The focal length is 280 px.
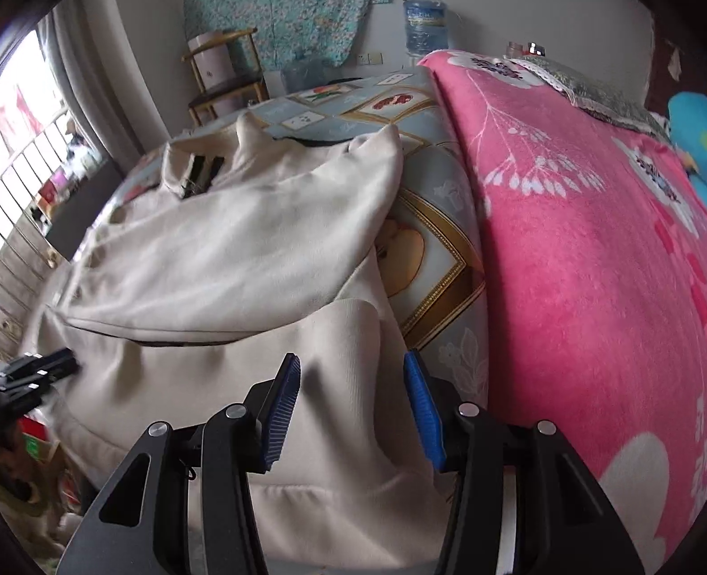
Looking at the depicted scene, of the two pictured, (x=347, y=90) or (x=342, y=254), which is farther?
(x=347, y=90)

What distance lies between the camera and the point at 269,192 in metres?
0.225

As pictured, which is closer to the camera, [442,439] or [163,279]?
[442,439]

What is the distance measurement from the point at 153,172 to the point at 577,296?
639 mm

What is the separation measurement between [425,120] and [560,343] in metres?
0.285

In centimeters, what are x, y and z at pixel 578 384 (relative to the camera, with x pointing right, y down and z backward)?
(13.0, 5.5, -11.2)

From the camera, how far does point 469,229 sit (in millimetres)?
192

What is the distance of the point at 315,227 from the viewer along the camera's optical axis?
19.2cm

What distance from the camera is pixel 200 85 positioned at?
1.106 metres

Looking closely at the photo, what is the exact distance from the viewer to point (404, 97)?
336 mm

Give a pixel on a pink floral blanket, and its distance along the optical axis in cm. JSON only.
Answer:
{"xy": [576, 245], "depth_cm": 15.1}

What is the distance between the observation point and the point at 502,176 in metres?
0.218

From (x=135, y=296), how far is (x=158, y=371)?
0.313ft

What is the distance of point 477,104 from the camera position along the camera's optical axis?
0.975ft

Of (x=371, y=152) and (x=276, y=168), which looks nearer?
(x=371, y=152)

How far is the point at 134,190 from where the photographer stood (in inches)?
14.74

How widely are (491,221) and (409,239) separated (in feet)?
0.272

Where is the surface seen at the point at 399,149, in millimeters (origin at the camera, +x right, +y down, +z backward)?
(41, -123, -222)
